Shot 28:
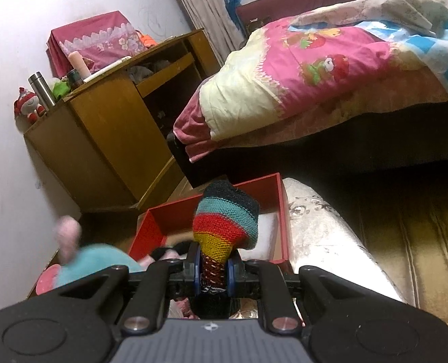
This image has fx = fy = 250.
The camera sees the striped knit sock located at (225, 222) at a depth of 0.117 m.
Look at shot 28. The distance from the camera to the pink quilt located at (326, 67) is 0.435 m.
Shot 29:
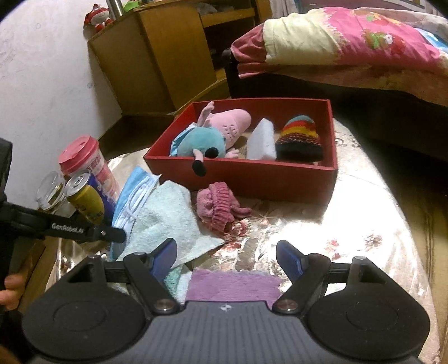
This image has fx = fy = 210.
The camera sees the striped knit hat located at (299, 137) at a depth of 0.283 m.
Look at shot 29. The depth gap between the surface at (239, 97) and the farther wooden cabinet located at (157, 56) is 0.098 m.
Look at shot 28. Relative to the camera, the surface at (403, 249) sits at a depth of 0.517 m.
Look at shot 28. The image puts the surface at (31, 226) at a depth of 0.898 m.
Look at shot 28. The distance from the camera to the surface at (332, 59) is 0.431 m.
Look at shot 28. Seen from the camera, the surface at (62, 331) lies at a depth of 0.043 m.
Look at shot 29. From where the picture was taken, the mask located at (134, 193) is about 0.256 m away.
